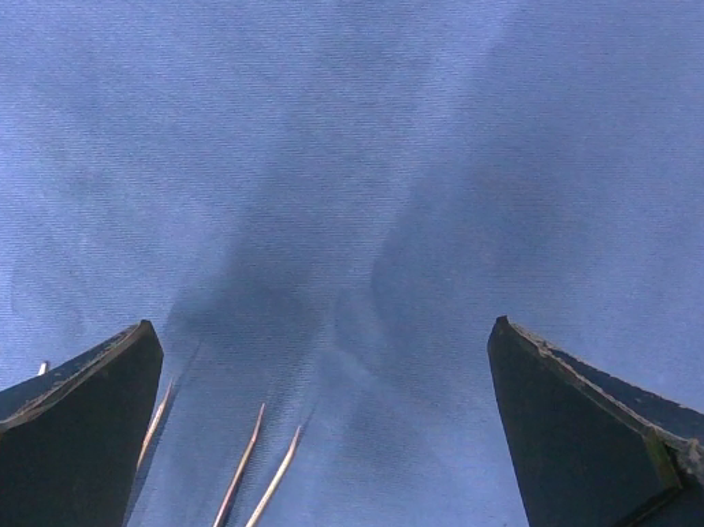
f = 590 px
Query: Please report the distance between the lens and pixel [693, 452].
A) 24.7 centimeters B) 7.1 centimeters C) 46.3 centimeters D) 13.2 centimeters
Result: B)
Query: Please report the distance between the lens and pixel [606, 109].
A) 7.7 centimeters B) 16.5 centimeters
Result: B)
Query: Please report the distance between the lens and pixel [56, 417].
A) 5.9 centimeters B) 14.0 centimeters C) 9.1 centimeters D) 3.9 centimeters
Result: C)
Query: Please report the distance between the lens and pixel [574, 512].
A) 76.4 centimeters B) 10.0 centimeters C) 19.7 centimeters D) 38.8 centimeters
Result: B)
